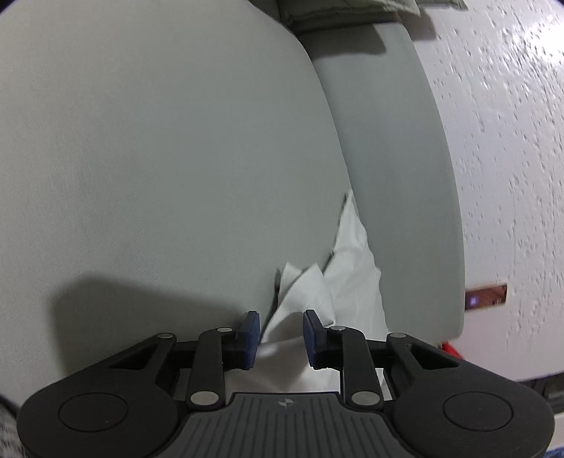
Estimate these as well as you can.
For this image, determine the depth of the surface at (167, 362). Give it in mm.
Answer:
around 76 millimetres
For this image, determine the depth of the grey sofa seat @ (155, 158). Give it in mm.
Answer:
around 119 millimetres
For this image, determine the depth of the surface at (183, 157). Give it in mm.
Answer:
around 136 millimetres
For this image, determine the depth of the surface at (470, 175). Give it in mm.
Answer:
around 578 millimetres
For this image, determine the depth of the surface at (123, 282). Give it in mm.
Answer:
around 96 millimetres
